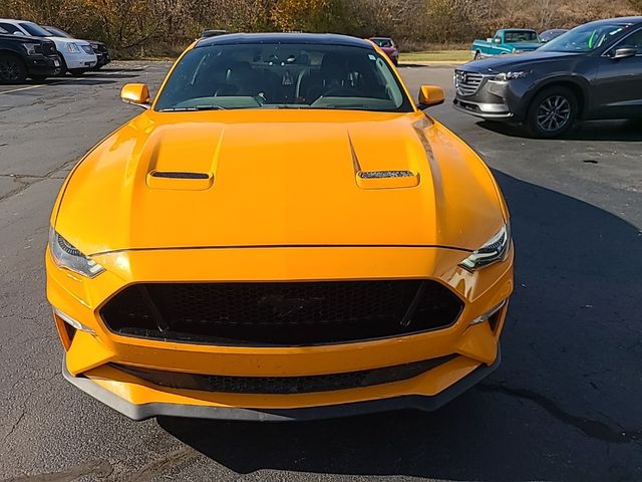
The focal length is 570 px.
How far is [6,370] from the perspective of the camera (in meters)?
2.84

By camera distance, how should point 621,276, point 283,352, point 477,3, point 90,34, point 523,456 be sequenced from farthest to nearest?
point 477,3 > point 90,34 > point 621,276 > point 523,456 > point 283,352

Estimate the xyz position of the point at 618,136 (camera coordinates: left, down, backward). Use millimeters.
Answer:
(-4654, -1640, -8930)

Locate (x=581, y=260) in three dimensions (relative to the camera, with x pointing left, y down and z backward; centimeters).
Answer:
(-190, 14, -418)

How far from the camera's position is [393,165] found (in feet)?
8.22

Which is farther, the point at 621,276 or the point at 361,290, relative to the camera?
the point at 621,276

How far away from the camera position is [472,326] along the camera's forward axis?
215 cm

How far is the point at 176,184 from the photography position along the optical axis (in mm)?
2297

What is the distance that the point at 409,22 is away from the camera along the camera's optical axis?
4091 centimetres

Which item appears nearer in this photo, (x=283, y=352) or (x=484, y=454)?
(x=283, y=352)

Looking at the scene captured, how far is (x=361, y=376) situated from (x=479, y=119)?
30.0ft

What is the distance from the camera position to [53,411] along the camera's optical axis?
2.56 metres

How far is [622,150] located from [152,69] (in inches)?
717

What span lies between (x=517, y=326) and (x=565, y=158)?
4835 mm

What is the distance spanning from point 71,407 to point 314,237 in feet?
4.77

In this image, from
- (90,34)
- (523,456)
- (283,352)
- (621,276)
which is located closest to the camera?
(283,352)

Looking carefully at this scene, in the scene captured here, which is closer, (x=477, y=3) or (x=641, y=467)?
(x=641, y=467)

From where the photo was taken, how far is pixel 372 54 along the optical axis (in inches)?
159

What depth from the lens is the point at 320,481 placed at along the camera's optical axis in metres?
2.19

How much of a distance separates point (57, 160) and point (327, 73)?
15.5 ft

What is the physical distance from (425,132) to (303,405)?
1.65m

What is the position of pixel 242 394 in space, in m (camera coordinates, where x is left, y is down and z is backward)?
(0.29, 0.55, -2.07)

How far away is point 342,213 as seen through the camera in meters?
2.13
